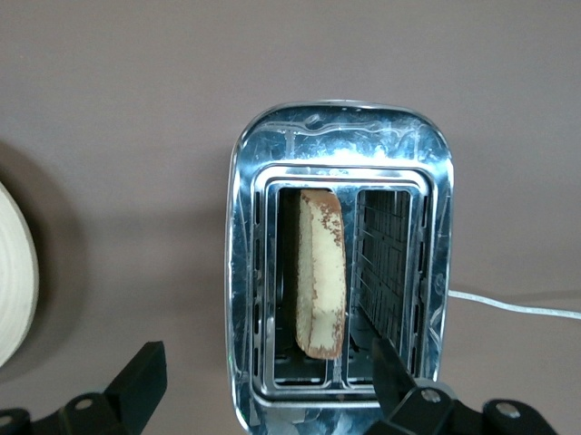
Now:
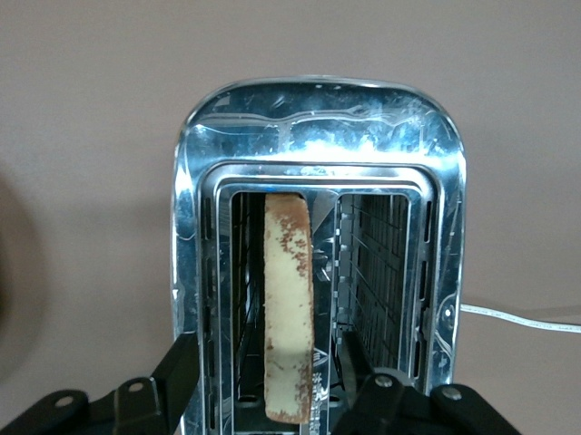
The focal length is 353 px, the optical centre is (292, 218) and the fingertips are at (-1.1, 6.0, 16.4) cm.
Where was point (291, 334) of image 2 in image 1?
[330, 287]
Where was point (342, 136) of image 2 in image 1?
[362, 146]
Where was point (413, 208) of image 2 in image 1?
[414, 201]
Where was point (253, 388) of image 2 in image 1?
[283, 350]
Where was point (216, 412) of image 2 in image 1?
[259, 362]
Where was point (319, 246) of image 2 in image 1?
[344, 228]
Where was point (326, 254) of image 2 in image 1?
[348, 235]
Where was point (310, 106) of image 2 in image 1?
[338, 123]
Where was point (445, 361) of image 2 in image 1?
[437, 320]
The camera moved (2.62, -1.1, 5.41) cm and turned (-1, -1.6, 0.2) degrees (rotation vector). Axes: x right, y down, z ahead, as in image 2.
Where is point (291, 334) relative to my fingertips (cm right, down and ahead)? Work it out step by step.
In image 1: (330, 287)
Lens distortion: small
With the camera's turn undone = (330, 287) rotated by (1, 1.6, -0.2) degrees = (340, 281)
Parallax in y = 281 - 334 = -53 px
Pixels from centre = 281 - 218 = 63 px
Depth = (focal length × move down - pixels from centre × move ahead) / parallax = (353 × (-1.1) - 63 × 5.41) / (-53) = (-388.3 - 340.83) / (-53) = -729.13 / (-53) = 13.8 cm
Right of the camera = (x - centre x) × depth / focal length = (291 - 292) × 13.8 / 353 = 0.0 cm
Down from the camera = (y - centre y) × depth / focal length = (334 - 218) × 13.8 / 353 = 4.5 cm
From the fingertips = (right, down, depth) - fingertips = (0.0, 4.5, 13.8) - (-1.1, 6.0, 16.4) = (1.1, -1.5, -2.6) cm
Is that point where the fingertips would close? maybe
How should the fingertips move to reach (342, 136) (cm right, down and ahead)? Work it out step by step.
In image 1: (362, 146)
Lens distortion: small
With the camera's turn undone = (362, 146) rotated by (1, 1.6, -0.2) degrees = (372, 139)
Parallax in x = 372 - 342 = 30 px
Pixels from centre = 372 - 292 = 80 px
Depth = (focal length × move right - pixels from centre × move ahead) / parallax = (353 × 2.62 - 80 × 5.41) / 30 = (924.86 - 432.8) / 30 = 492.06 / 30 = 16.4 cm
Right of the camera = (x - centre x) × depth / focal length = (342 - 292) × 16.4 / 353 = 2.3 cm
Down from the camera = (y - centre y) × depth / focal length = (136 - 218) × 16.4 / 353 = -3.8 cm
From the fingertips = (right, down, depth) - fingertips = (2.3, -3.8, 16.4) - (-1.1, 6.0, 16.4) = (3.4, -9.8, 0.0) cm
Is that point where the fingertips would close? no
